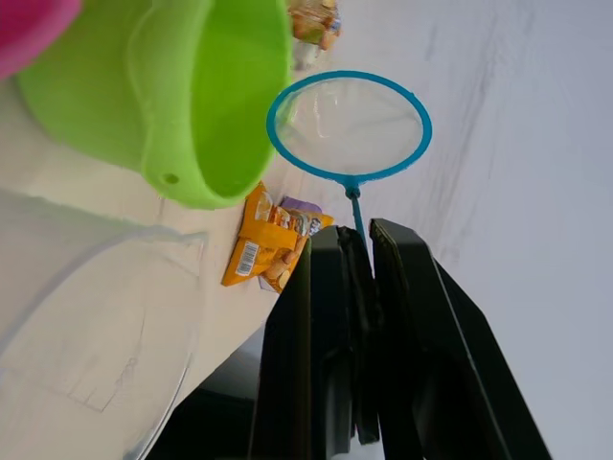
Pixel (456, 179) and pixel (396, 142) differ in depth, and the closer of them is pixel (396, 142).
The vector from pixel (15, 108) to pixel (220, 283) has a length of 29.4 cm.
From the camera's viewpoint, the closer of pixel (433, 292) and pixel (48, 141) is pixel (433, 292).
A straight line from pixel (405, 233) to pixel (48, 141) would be 17.3 cm long.
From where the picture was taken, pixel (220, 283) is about 42.5 cm away.
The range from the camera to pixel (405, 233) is 7.9 cm.
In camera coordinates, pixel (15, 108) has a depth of 15.5 cm.
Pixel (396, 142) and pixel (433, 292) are 12.7 cm apart.
